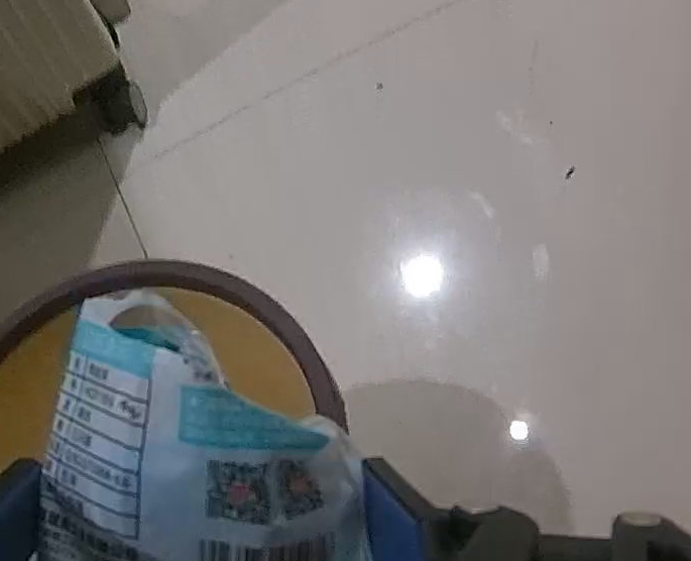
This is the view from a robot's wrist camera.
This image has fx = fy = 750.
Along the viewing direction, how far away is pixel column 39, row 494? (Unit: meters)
That's 0.114 m.
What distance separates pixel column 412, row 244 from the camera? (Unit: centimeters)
Close to 70.8 cm.
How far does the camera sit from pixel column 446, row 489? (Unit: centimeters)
It's 58.5 cm away.
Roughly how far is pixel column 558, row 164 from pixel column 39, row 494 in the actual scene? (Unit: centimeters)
Roughly 67.9 cm in a straight line.
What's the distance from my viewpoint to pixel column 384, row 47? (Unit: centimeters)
It's 85.3 cm away.
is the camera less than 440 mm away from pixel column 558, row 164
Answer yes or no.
no
